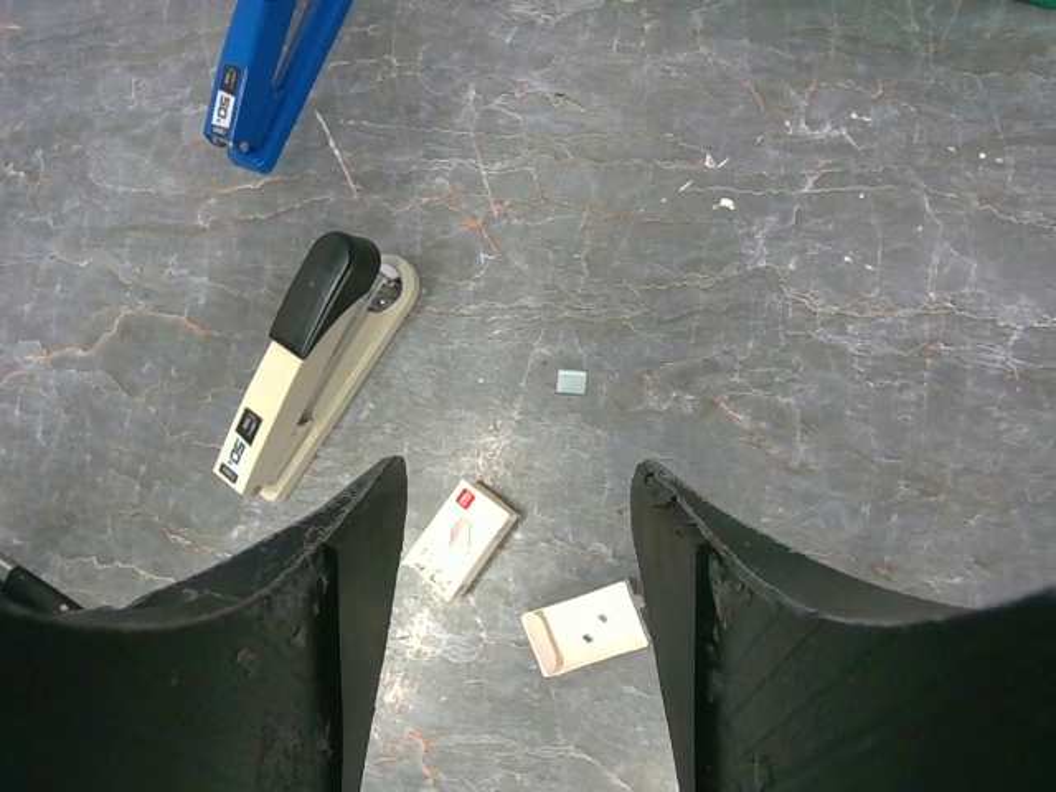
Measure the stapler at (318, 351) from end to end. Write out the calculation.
Physical span ≈ 14.4 cm
Opposite edges: (239, 490), (377, 248)
Span in pixels = √((377 - 239)² + (490 - 248)²) = 279 px
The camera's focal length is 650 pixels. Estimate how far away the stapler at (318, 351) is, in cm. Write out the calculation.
Depth = focal length × physical span / span in pixels = 650 × 14.4 / 279 = 33.5 cm
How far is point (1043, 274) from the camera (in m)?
0.29
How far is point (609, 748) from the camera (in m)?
0.30
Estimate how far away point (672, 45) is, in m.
0.35
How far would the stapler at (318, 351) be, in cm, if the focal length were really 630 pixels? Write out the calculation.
Depth = focal length × physical span / span in pixels = 630 × 14.4 / 279 = 32.5 cm
